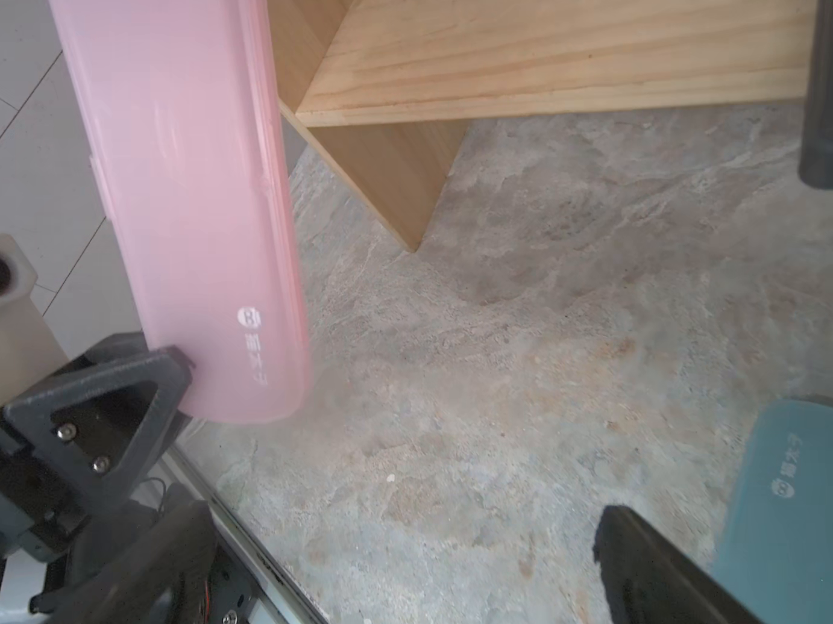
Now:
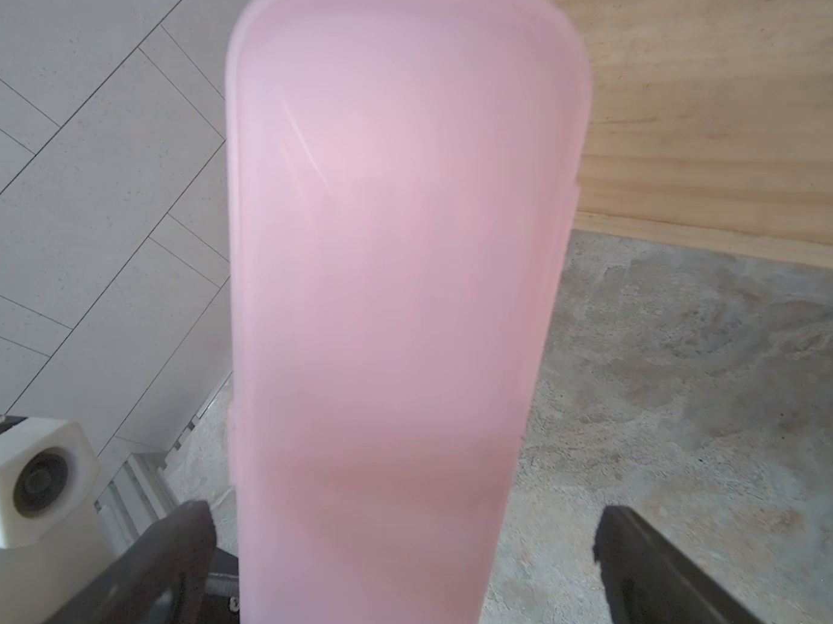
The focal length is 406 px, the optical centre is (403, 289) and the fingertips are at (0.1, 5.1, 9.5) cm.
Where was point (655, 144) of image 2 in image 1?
[452, 44]
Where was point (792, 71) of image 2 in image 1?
out of view
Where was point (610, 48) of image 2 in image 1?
out of view
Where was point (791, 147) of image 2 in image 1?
[530, 30]
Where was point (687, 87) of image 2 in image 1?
out of view
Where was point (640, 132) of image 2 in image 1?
[444, 37]
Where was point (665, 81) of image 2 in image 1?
out of view
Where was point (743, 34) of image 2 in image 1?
out of view
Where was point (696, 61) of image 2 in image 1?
out of view
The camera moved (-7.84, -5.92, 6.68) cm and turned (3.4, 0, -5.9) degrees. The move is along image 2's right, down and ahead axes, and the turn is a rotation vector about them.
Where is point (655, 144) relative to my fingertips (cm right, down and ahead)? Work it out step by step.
Match in image 1: (452, 44)
Lens distortion: small
Corrected for the turn = (452, 44) rotated by (-3.4, 0, 5.9) degrees = (473, 82)
Parallax in x = 473 - 655 = -182 px
Pixels from centre = 473 - 403 = 70 px
Depth = (focal length × move right - pixels from centre × move ahead) / parallax = (406 × (-7.84) - 70 × 6.68) / (-182) = (-3183.04 - 467.6) / (-182) = -3650.64 / (-182) = 20.1 cm
Right of the camera ≈ 12.5 cm
Down from the camera ≈ -6.7 cm
Offset = (right, down, depth) - fingertips = (12.5, -6.7, 20.1) - (0.1, 5.1, 9.5) = (12.4, -11.8, 10.6) cm
Is that point where the fingertips would close? no
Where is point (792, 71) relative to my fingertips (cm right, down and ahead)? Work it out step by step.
Match in image 1: out of view, so can't triangulate
Depth ≈ 18.4 cm
Right of the camera ≈ 17.7 cm
Down from the camera ≈ -9.2 cm
Offset = (right, down, depth) - fingertips = (17.7, -9.2, 18.4) - (0.1, 5.1, 9.5) = (17.6, -14.3, 8.9) cm
Is that point where the fingertips would close? no
